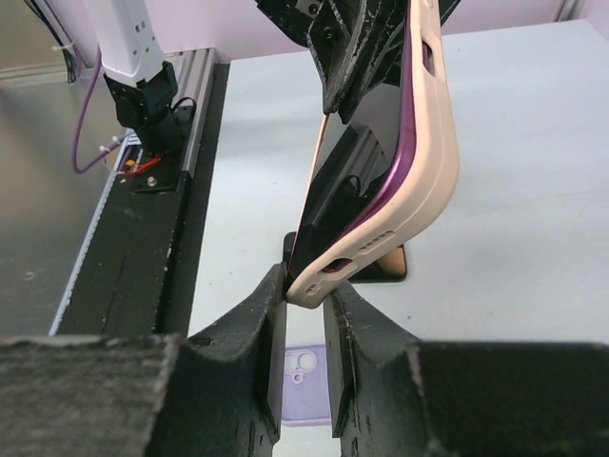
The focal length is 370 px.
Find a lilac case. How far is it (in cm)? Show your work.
Pixel: (305, 371)
Edges: (302, 345), (306, 424)
Size in pixels = √((306 - 302)² + (424 - 345)²) = 79 px
Physical size ≈ 7.5 cm
Depth = focal length · physical size / size in pixels = 370 · 7.5 / 79 = 35.1 cm
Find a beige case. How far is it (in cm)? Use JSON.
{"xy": [423, 195], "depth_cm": 7.9}
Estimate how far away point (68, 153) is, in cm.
63.0
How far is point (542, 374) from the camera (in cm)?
3.2
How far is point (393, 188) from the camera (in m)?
0.082
